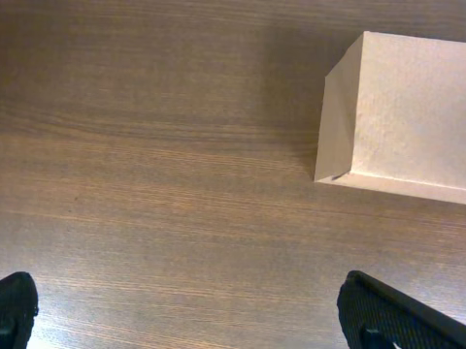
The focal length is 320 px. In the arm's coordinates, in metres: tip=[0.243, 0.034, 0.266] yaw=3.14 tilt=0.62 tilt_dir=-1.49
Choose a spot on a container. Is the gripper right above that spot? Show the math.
Container: pixel (420, 115)
Going straight down, the gripper lands at: (206, 243)
Gap right in the picture: about 0.192 m
Gap up in the picture: about 0.117 m
Picture right, in the arm's axes = (cos(yaw), sin(yaw)) = (cos(3.14), sin(3.14)) = (-1.000, 0.002)
Picture up, in the arm's axes = (-sin(yaw), cos(yaw)) = (-0.002, -1.000)
Move = gap right * picture right + gap up * picture up = 0.192 * (-1.000, 0.002) + 0.117 * (-0.002, -1.000) = (-0.192, -0.117) m
Goal = tip + move = (0.243, 0.034) + (-0.192, -0.117) = (0.051, -0.083) m
Distance to move = sqrt((-0.192)^2 + (-0.117)^2) = 0.225 m
Lined up (within 0.02 m)? 0.225 >= 0.02, so no
